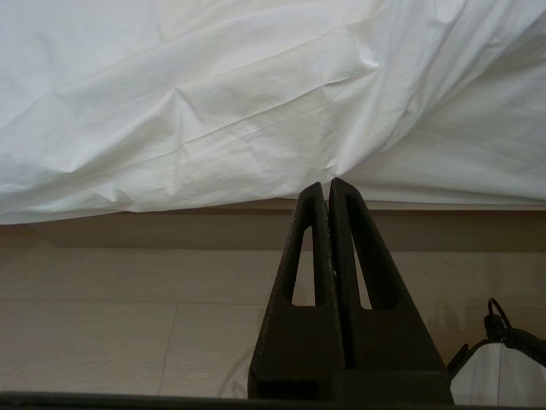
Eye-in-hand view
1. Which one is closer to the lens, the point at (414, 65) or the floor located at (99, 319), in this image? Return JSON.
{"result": "point at (414, 65)"}
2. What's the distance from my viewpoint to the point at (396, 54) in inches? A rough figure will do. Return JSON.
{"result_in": 11}
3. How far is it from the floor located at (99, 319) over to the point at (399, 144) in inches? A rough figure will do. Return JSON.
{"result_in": 29}
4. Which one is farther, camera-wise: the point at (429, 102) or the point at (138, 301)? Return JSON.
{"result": "point at (138, 301)"}
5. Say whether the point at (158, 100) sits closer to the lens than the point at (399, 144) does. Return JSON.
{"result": true}
